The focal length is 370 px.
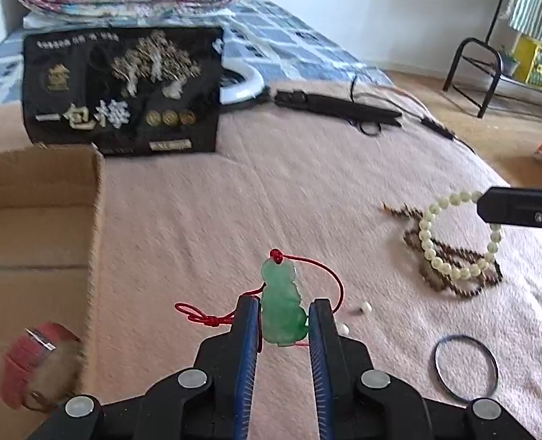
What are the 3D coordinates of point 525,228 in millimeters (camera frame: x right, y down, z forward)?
(360, 13, 432)

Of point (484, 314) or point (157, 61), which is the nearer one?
point (484, 314)

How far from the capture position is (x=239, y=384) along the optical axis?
0.080 m

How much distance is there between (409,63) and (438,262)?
6.604 feet

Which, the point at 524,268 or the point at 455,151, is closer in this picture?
the point at 524,268

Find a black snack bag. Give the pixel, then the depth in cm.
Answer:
(122, 95), 36.9 cm

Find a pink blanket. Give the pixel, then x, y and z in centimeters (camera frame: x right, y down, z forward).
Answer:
(220, 208), at (-5.0, -1.2, 36.4)

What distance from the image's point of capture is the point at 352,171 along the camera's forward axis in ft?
1.501

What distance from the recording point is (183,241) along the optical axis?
12.80 inches

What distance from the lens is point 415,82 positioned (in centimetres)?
189.7

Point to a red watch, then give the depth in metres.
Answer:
(35, 364), 0.159 metres

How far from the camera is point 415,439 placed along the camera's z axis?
0.193 feet

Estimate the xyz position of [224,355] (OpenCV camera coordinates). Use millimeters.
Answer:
(-12, 35, 91)

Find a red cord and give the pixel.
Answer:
(213, 321)

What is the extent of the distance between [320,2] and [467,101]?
1.012 meters

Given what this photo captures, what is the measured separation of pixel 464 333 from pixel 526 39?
222.3 cm

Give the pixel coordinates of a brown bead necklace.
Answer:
[437, 282]

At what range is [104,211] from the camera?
33.5cm

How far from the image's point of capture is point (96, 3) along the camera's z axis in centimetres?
86.7

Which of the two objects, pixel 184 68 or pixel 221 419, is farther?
pixel 184 68

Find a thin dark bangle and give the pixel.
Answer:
(466, 369)

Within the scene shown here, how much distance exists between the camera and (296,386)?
0.790 feet

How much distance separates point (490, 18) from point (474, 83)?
482 mm
